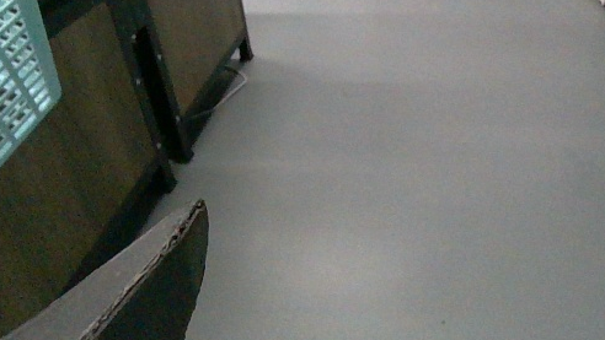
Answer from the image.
**Question:** Looking down from my wrist, is the basket seen at x=16, y=81 off to my left? Write 1 for yes and 0 for no.
**Answer:** 1

**Question:** how far do the fingers have to go forward to get to the basket seen at x=16, y=81
No need to be exact.
**Answer:** about 24 cm

